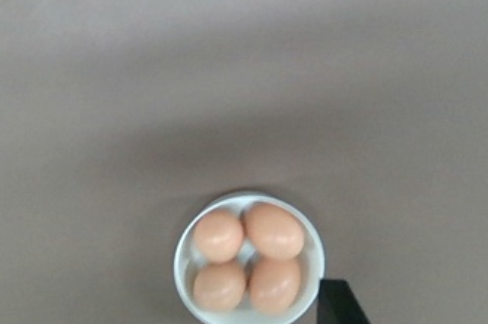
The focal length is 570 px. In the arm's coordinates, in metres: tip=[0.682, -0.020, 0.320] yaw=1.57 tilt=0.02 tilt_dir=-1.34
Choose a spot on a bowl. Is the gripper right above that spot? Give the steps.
Bowl: pixel (248, 318)
Going straight down, the gripper lands at: (184, 107)
Offset right in the picture ≈ 0.052 m
Offset up in the picture ≈ -0.173 m
Picture right, in the arm's axes = (cos(yaw), sin(yaw)) = (cos(1.57), sin(1.57)) = (0.001, 1.000)
Picture up, in the arm's axes = (-sin(yaw), cos(yaw)) = (-1.000, 0.001)
Move = offset right × picture right + offset up × picture up = 0.052 × (0.001, 1.000) + (-0.173) × (-1.000, 0.001) = (0.173, 0.052) m
Goal = tip + move = (0.682, -0.020) + (0.173, 0.052) = (0.855, 0.032) m
Length of the move = √(0.173² + 0.052²) = 0.181 m
Lined up (within 0.02 m)? 0.181 ≥ 0.02, so no
